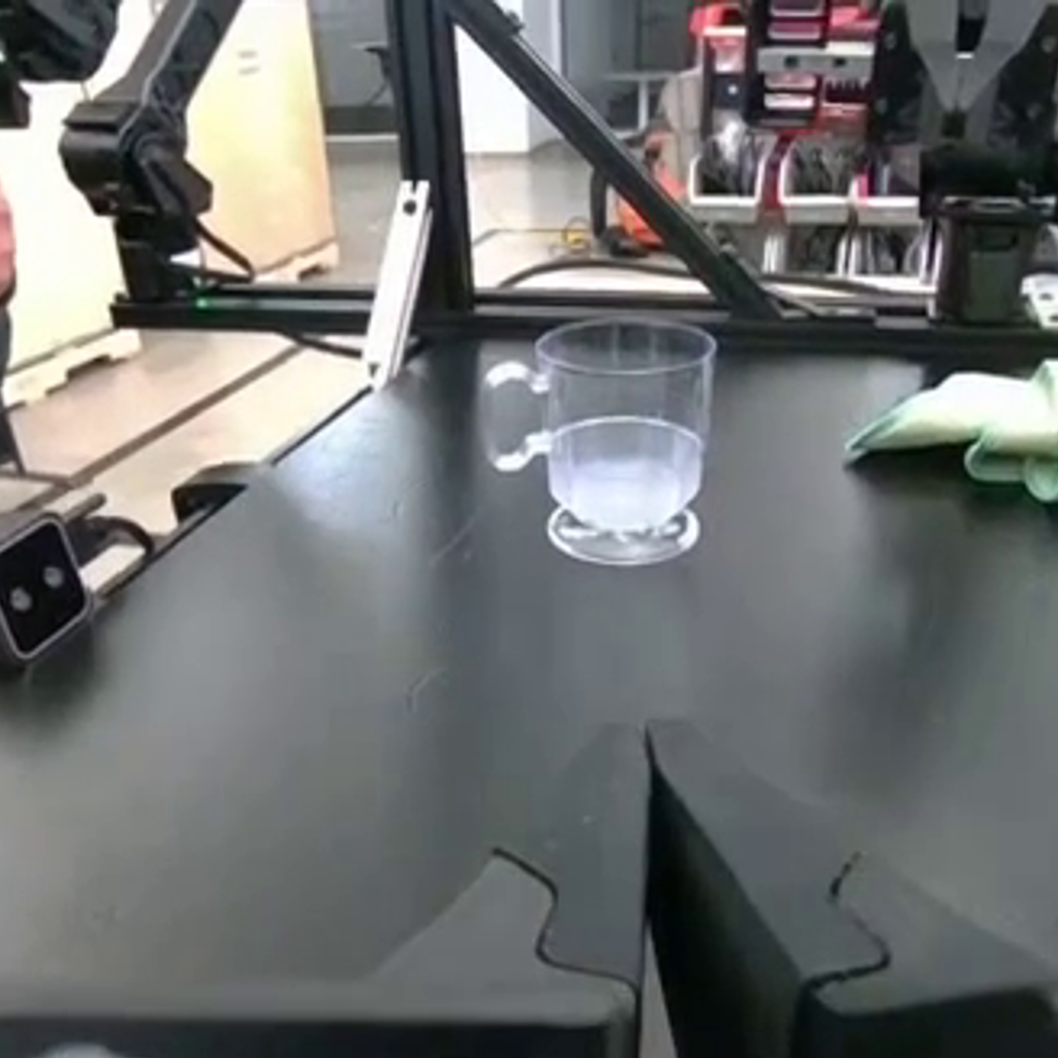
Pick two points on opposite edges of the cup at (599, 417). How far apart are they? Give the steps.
Actual size ≈ 10.6 cm
Opposite edges: (599, 320), (599, 562)
Size in the image = 562 - 320 = 242 px
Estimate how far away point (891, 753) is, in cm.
32.4
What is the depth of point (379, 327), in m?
0.674
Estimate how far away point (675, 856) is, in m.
0.086
